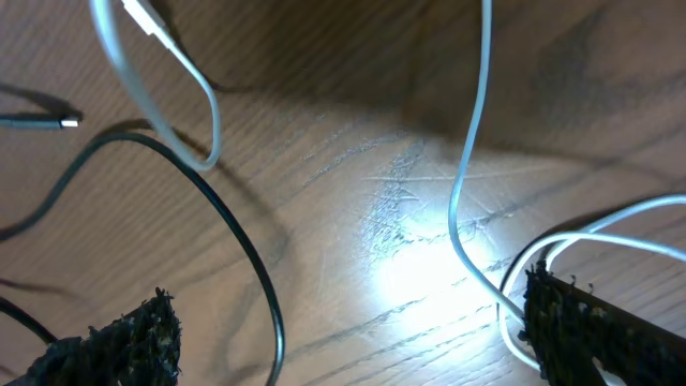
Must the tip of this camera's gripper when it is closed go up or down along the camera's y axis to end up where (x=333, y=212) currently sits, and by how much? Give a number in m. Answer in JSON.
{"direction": "up", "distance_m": 0.024}

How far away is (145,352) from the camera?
0.271 ft

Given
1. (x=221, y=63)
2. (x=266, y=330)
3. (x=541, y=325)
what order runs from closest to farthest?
(x=541, y=325), (x=221, y=63), (x=266, y=330)

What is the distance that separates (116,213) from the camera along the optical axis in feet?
0.641

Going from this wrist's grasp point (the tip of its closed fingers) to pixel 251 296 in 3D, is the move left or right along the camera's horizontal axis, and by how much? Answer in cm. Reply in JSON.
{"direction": "left", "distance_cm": 4.9}

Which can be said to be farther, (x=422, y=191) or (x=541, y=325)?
(x=422, y=191)

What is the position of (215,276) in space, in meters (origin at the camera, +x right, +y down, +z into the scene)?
(-0.069, 0.047, 0.193)

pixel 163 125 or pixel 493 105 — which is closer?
pixel 493 105

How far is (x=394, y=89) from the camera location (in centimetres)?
14.7

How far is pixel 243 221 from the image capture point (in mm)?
180

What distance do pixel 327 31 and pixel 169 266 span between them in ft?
0.500

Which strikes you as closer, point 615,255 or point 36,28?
point 615,255

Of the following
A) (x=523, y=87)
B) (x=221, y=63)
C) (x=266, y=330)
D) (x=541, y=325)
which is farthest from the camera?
(x=266, y=330)

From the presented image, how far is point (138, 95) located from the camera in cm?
17.2

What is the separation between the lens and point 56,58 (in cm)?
17.6

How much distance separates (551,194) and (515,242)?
0.085ft

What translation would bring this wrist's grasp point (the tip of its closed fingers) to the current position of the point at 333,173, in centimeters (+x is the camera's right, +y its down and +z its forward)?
(-0.3, -4.3, 6.8)

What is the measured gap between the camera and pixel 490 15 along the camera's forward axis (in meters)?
0.133

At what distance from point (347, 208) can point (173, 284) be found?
11.6cm

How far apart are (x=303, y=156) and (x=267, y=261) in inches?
2.40

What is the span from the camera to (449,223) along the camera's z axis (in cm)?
15.9

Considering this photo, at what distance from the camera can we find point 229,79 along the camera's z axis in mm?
161

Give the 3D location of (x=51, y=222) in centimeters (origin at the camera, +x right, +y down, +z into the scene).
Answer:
(-17.3, 1.9, 20.7)

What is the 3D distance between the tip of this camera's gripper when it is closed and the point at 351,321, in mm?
95

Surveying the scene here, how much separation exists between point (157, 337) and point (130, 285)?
0.481 feet

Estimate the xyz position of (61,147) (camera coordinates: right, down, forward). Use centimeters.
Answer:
(-15.4, -2.4, 19.0)

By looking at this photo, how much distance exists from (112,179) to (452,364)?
20.7 centimetres
